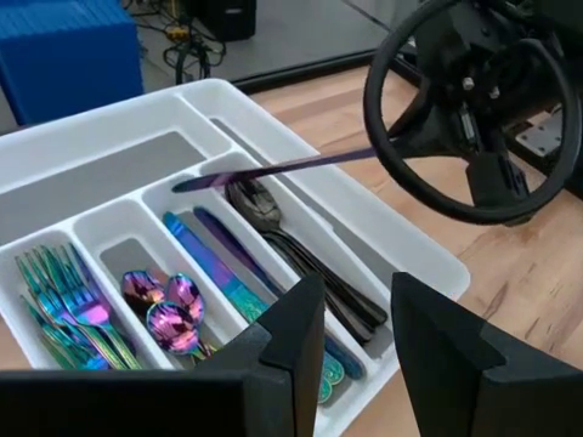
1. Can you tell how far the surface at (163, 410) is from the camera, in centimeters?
3.6cm
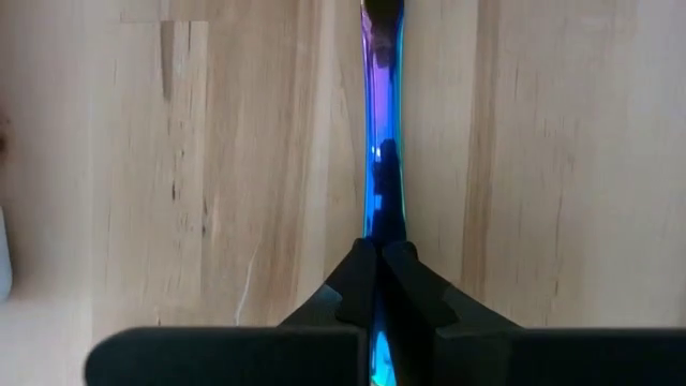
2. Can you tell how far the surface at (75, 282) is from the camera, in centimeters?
11.6cm
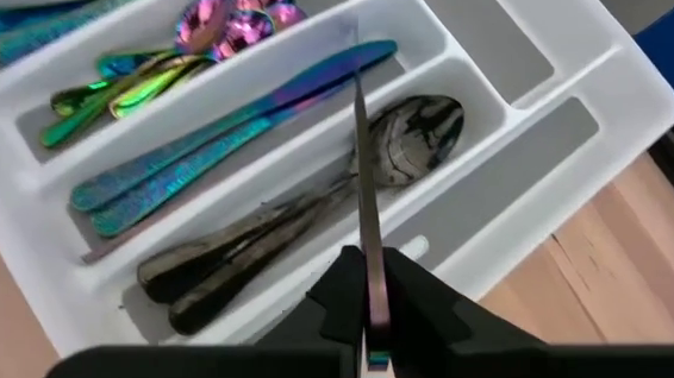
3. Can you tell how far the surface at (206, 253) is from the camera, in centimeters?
21.2cm
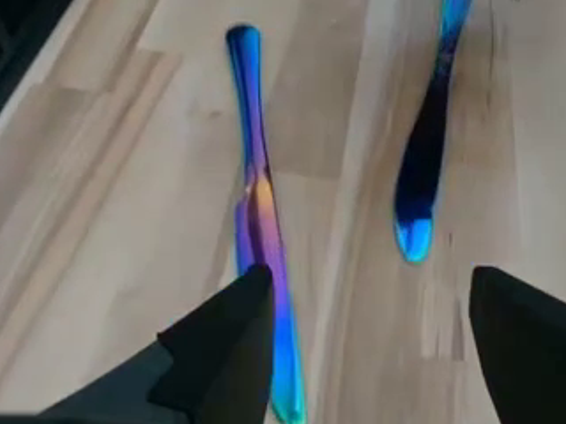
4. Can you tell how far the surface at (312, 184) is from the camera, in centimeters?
28.2cm
